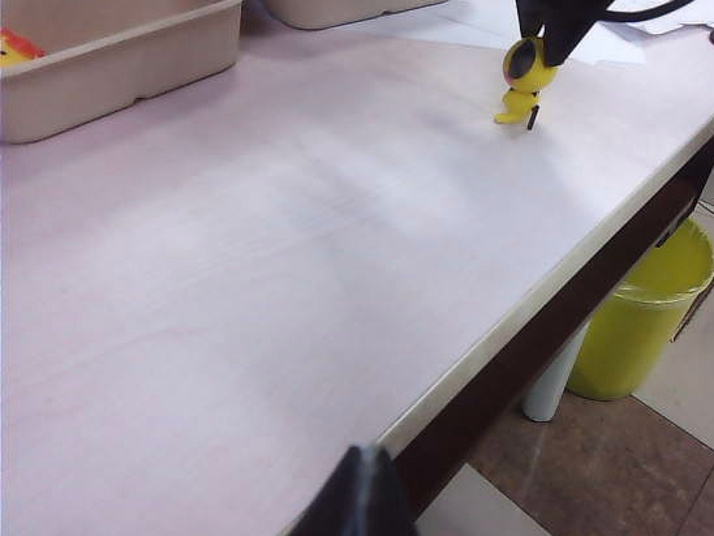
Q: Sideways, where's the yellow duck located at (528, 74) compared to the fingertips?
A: Right 6.0 centimetres.
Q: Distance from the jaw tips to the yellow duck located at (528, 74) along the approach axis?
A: 25.3 centimetres.
